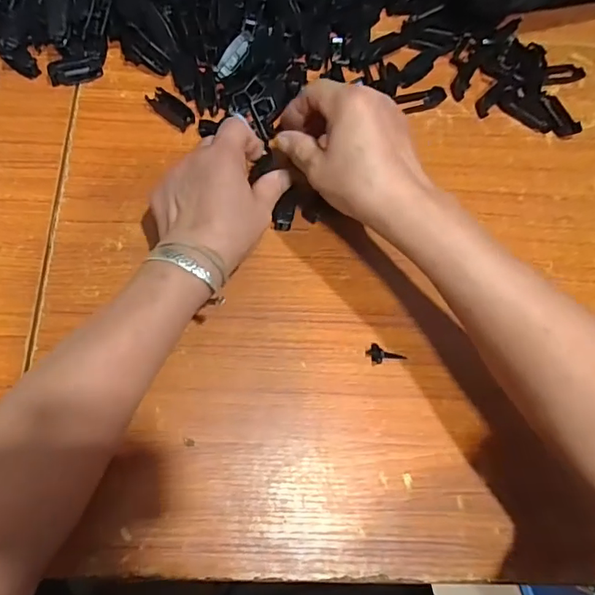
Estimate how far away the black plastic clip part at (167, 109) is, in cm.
45.2
